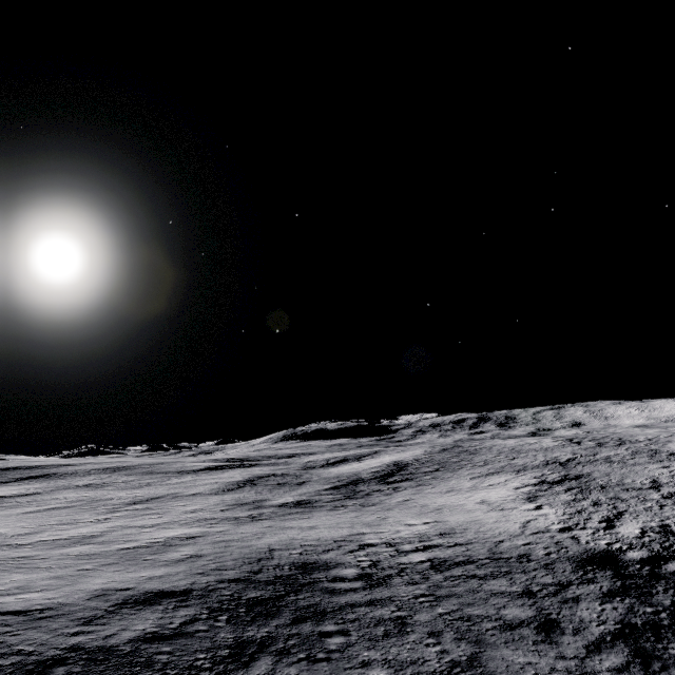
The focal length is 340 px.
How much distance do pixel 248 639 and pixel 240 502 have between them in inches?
871

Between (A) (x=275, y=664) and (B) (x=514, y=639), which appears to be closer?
(A) (x=275, y=664)

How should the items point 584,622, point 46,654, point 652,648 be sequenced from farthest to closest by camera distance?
point 584,622, point 652,648, point 46,654

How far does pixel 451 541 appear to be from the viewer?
17719mm

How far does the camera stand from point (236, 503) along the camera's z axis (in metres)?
29.5

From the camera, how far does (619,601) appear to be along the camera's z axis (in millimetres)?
11367

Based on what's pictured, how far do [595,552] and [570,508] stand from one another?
26.1ft

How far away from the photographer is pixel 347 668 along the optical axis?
27.8 ft

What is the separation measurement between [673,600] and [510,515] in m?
11.1

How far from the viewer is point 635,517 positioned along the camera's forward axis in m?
19.5

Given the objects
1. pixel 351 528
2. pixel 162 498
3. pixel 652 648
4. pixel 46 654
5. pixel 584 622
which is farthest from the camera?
pixel 162 498

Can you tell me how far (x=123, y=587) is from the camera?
12.5 m

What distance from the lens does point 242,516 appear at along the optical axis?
24.4m

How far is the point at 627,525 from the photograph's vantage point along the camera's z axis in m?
18.3

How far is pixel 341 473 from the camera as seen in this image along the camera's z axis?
4612cm

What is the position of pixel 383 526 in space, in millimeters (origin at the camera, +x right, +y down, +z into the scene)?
(2872, 11850, 21125)

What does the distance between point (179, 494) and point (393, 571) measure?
97.6ft

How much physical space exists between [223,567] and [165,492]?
2832 centimetres

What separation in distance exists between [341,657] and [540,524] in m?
16.1

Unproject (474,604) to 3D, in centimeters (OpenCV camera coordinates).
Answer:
(463, 907, 1145)

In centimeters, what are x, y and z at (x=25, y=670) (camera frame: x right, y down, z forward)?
(-723, 772, 783)

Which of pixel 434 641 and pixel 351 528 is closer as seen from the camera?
pixel 434 641
